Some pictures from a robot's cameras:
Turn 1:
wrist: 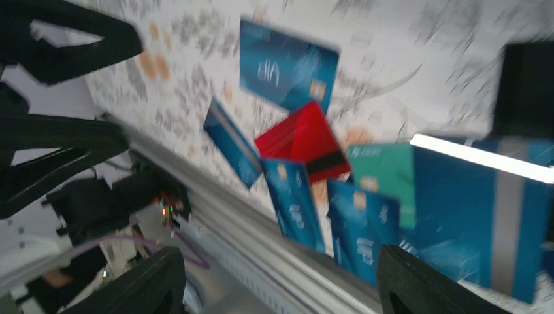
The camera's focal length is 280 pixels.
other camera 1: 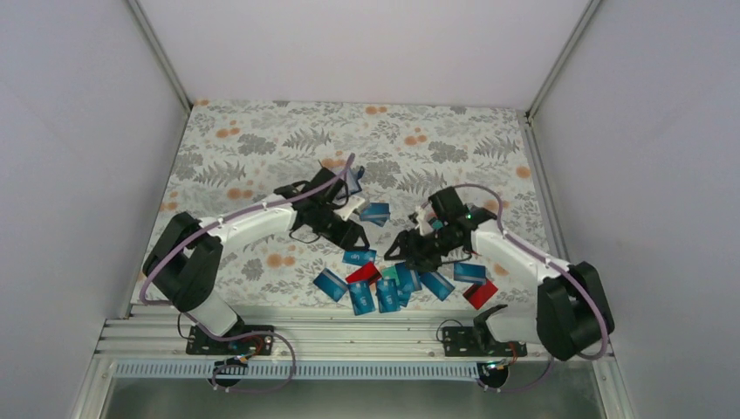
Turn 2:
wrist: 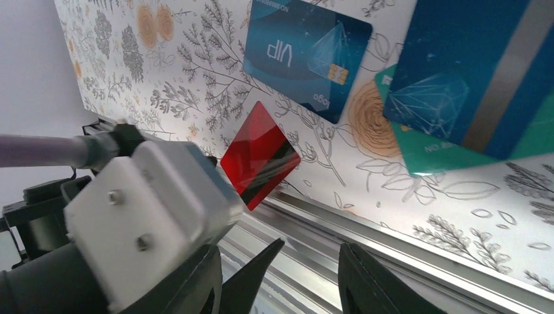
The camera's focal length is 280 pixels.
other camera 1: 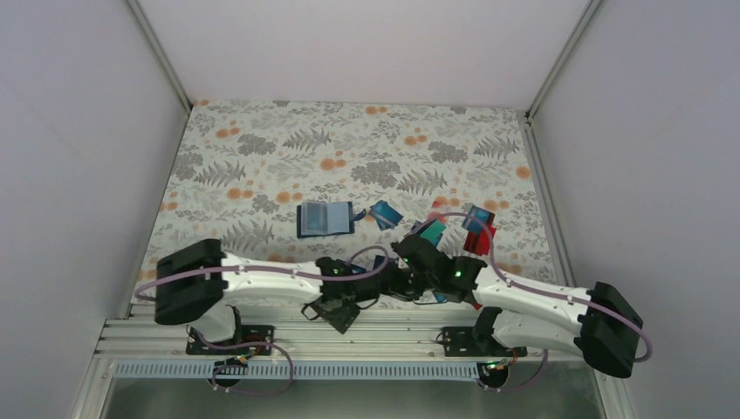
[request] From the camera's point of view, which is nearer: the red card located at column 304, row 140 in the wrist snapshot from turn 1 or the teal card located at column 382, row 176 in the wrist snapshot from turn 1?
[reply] teal card
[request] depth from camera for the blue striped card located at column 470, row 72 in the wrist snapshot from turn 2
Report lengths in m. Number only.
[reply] 0.109
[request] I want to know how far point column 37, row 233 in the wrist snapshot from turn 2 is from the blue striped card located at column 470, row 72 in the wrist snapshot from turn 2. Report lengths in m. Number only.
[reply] 0.388
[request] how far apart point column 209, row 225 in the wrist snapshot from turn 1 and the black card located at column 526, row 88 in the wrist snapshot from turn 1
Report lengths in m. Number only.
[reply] 0.376
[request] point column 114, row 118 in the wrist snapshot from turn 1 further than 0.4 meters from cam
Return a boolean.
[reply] True
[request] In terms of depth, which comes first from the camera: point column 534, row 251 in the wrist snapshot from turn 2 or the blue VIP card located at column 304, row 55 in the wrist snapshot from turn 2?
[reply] point column 534, row 251 in the wrist snapshot from turn 2
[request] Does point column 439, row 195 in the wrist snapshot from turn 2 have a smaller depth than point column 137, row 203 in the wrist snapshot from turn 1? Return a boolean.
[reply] True
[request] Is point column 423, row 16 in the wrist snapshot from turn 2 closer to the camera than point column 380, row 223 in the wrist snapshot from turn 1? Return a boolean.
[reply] True
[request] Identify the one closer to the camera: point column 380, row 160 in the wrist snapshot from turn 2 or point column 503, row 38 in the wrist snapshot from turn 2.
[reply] point column 503, row 38 in the wrist snapshot from turn 2
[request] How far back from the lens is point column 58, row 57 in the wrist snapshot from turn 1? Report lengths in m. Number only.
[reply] 0.155
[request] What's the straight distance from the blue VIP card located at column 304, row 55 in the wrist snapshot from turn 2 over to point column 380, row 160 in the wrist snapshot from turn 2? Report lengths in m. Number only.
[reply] 0.073
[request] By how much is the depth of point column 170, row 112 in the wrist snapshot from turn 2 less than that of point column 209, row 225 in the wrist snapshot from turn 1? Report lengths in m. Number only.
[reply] 0.106
